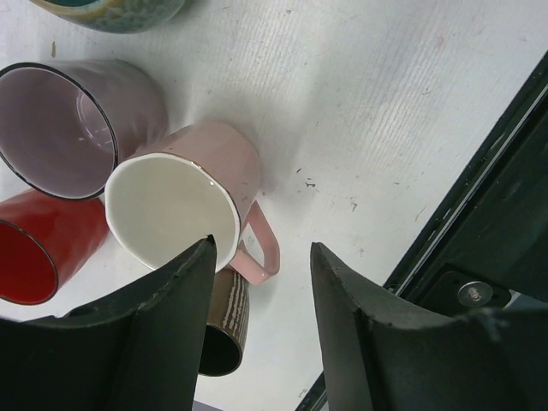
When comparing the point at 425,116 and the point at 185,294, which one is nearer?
the point at 185,294

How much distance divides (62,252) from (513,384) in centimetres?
31.0

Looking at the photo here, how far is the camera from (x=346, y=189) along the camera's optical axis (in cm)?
29.0

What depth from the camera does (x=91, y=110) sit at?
0.926ft

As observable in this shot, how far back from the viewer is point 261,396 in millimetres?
439

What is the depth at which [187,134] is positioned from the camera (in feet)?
0.709

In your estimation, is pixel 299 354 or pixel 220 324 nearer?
pixel 220 324

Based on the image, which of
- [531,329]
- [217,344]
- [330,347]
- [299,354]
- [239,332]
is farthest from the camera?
[299,354]

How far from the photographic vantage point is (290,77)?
0.255 metres

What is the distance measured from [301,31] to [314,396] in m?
0.413

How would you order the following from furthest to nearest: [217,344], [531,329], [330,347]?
[217,344] → [330,347] → [531,329]

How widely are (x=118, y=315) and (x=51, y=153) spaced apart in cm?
23.7

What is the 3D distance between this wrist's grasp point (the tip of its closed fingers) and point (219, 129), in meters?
0.123

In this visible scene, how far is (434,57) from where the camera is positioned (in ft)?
0.770

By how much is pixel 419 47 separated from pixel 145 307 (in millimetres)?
246

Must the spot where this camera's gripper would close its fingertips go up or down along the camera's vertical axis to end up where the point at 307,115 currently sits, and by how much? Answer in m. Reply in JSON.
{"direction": "up", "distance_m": 0.091}

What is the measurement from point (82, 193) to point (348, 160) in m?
0.202

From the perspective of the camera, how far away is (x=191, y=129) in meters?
0.231

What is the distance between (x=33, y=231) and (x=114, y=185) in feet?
0.390

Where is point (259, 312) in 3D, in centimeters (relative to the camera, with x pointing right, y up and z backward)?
(-1.4, -11.3, -37.1)

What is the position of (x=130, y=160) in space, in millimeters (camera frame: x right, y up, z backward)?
(-77, 26, -182)

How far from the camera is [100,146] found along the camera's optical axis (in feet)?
0.964

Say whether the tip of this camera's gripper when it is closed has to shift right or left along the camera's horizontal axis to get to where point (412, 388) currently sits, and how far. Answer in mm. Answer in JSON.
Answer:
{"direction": "right", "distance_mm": 26}

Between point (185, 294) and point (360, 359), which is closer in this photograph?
point (360, 359)

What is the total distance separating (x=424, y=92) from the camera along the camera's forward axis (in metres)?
0.246

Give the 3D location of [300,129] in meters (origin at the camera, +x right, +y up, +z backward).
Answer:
(0.023, 0.064, -0.272)

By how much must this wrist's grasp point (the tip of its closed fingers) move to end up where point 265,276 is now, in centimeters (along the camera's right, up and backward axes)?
(0.0, -2.7, -7.1)
